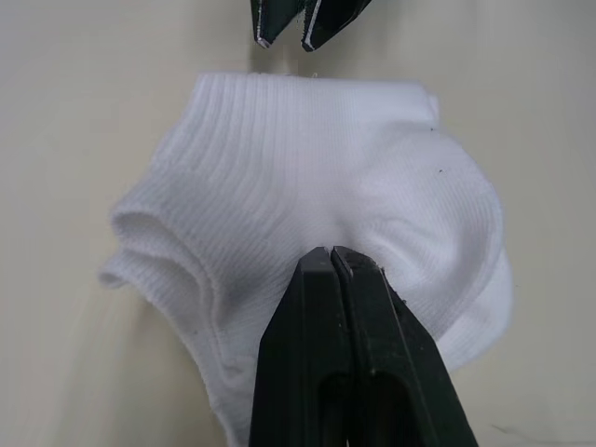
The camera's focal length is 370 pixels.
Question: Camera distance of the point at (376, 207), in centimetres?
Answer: around 10.0 centimetres

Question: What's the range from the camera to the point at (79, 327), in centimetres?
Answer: around 12.1 centimetres

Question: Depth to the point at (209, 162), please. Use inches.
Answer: around 3.4 inches

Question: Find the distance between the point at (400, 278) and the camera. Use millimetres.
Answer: around 91 millimetres

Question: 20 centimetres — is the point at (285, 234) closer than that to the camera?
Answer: yes

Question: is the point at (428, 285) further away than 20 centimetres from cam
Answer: no

